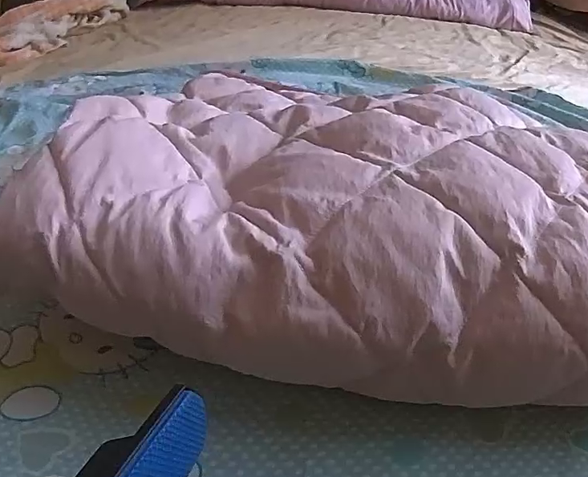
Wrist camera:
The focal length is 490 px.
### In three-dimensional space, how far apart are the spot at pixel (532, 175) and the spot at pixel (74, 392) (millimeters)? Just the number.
283

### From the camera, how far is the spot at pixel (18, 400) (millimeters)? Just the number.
236

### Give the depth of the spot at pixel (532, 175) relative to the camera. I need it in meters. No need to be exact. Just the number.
0.26

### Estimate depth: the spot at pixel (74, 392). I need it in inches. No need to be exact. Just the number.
10

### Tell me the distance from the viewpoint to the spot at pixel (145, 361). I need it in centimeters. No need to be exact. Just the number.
27

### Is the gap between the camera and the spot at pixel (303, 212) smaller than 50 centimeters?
Yes.

